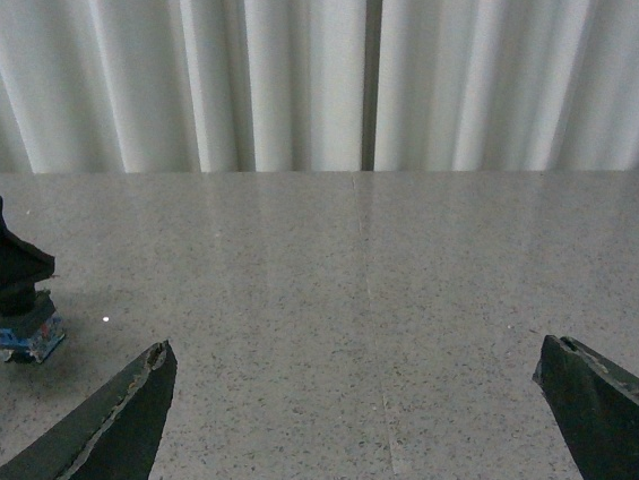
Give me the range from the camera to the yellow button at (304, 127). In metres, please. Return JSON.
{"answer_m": null}
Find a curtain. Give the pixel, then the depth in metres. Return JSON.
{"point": [285, 67], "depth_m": 0.633}
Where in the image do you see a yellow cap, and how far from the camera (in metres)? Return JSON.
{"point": null, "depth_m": null}
